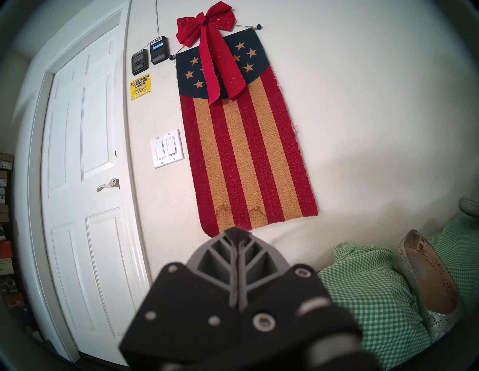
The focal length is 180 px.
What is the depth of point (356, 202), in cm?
49.1
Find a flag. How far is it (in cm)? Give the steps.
Pixel: (251, 180)
Edges: (187, 150), (290, 119)
Span in the image = √((290 − 187)² + (150 − 119)²) = 108 px
Physical span ≈ 34.2 cm
Distance = focal length × physical span / span in the image = 180 × 34.2 / 108 = 57.0 cm
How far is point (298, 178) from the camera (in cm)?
52.4
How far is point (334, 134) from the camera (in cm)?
52.6
